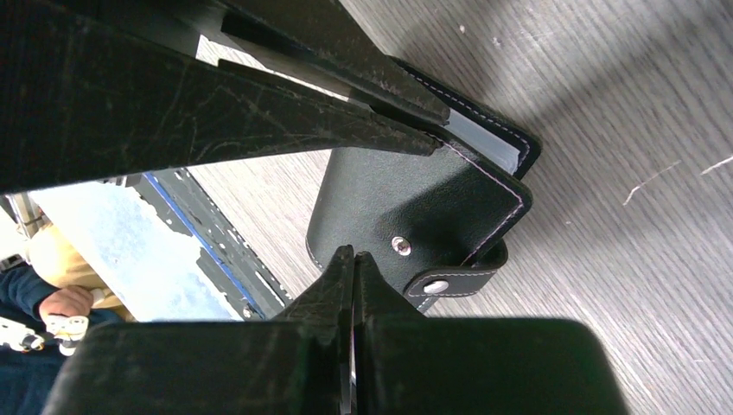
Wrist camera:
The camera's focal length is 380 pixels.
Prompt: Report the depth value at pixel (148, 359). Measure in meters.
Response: about 0.032 meters

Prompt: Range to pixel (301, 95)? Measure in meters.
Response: about 0.075 meters

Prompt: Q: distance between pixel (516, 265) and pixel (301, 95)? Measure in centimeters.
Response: about 12.5 centimeters

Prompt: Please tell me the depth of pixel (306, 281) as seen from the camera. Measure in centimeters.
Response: about 27.0 centimeters

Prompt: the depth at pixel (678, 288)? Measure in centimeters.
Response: about 12.6 centimeters

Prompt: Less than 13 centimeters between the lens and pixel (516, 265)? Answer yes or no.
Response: no

